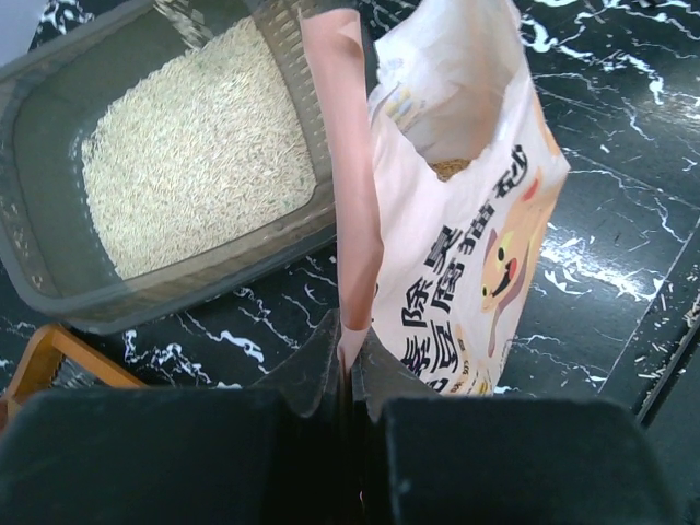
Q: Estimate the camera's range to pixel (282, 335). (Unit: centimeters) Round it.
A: 42 cm
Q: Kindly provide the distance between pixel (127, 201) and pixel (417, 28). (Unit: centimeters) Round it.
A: 37 cm
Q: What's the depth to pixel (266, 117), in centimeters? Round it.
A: 39 cm
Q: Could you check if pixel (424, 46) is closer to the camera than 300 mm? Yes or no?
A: yes
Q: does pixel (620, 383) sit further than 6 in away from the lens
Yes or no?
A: yes
